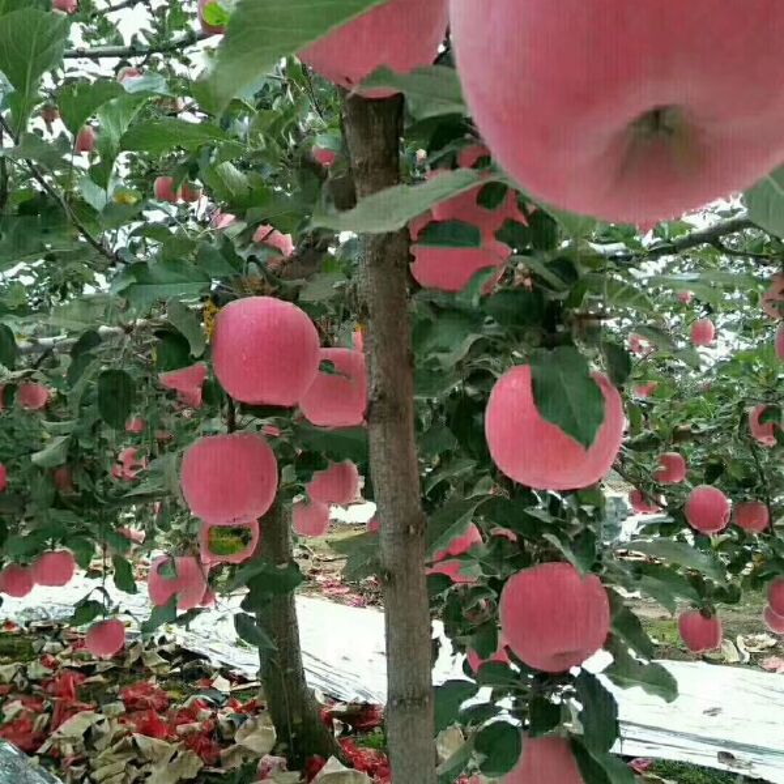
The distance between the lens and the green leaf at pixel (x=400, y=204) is 60.1 centimeters.
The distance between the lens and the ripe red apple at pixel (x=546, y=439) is 76.2 centimeters.
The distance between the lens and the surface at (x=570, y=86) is 52.8 centimeters.
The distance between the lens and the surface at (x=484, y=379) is 93.6 centimeters.
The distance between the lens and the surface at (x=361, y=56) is 65.0 centimeters.
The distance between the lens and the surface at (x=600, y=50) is 52.3 centimeters.
